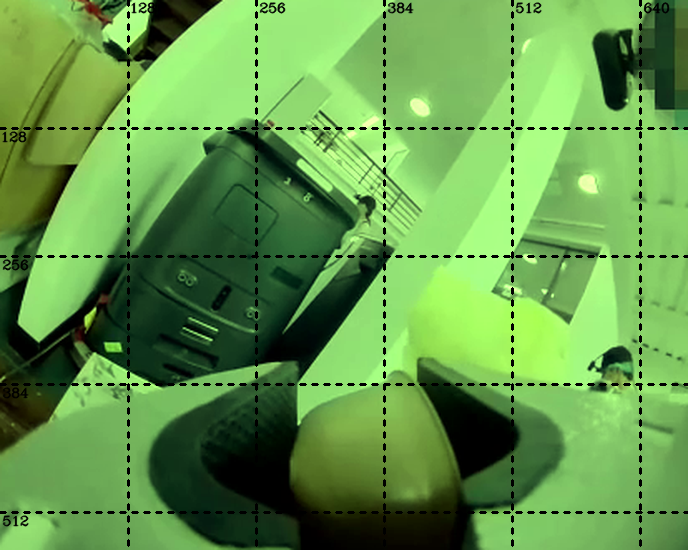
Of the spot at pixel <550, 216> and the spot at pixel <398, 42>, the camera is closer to the spot at pixel <398, 42>.
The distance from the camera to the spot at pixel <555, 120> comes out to 0.60 m.
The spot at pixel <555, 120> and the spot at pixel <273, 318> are 1.21 m apart.
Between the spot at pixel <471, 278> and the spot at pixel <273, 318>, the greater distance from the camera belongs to the spot at pixel <273, 318>.
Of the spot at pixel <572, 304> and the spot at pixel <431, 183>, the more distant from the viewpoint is the spot at pixel <431, 183>.
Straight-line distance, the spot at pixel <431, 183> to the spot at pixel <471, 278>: 6.24 m.
